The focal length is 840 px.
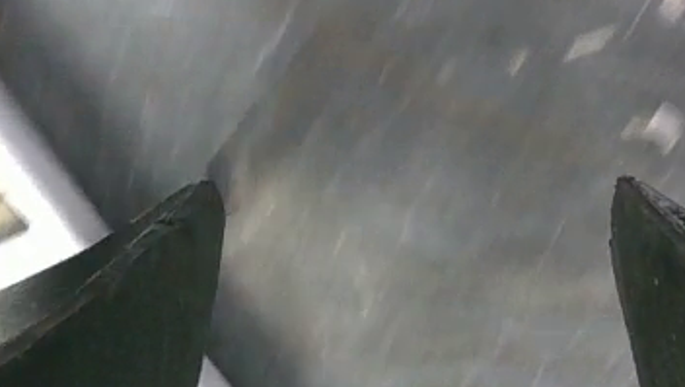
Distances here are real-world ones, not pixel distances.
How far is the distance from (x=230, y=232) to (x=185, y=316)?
3.5 centimetres

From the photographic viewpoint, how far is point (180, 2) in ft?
0.464

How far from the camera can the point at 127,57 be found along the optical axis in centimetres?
14.6

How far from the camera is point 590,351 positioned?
177 mm

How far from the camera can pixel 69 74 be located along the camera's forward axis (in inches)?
5.80

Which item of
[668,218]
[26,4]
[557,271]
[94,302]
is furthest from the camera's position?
[557,271]

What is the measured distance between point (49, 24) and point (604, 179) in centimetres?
10.3

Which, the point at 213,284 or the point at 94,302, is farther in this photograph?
the point at 213,284

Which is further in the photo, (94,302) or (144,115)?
(144,115)

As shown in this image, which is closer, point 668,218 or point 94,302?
point 94,302

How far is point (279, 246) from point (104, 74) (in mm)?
45

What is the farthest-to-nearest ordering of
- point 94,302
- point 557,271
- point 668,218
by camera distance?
point 557,271, point 668,218, point 94,302

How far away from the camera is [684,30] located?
14.4 cm

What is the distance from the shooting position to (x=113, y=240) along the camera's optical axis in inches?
4.58

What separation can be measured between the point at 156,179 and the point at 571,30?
79 millimetres

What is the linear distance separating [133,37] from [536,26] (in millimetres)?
69

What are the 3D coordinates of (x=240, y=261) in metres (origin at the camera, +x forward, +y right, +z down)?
(0.166, -0.019, 0.013)

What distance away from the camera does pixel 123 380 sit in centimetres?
10.5

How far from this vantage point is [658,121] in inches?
5.99

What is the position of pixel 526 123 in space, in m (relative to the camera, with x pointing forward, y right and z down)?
(0.152, 0.034, -0.013)

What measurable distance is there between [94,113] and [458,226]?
70 millimetres

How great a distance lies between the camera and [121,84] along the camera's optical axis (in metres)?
0.148

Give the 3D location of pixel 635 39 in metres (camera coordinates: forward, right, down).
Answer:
(0.144, 0.053, -0.027)
